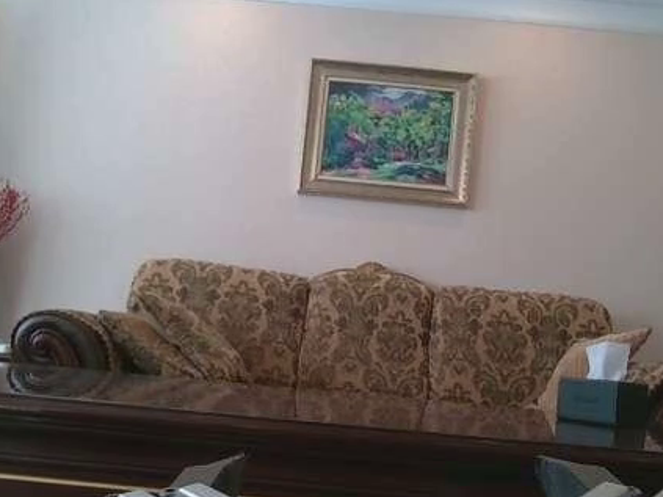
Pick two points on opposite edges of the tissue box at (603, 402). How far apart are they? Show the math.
Physical size ≈ 15.4 cm
Edges: (558, 398), (648, 406)
Apparent size = √((648 − 558)² + (406 − 398)²) = 90 px
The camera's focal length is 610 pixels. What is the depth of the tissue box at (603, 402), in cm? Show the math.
Distance = focal length × physical size ÷ apparent size = 610 × 15.4 ÷ 90 = 104.4 cm
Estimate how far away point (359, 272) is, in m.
2.56
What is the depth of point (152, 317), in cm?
198.4
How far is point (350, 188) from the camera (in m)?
2.77
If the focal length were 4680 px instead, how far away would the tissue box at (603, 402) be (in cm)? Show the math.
Distance = focal length × physical size ÷ apparent size = 4680 × 15.4 ÷ 90 = 800.8 cm
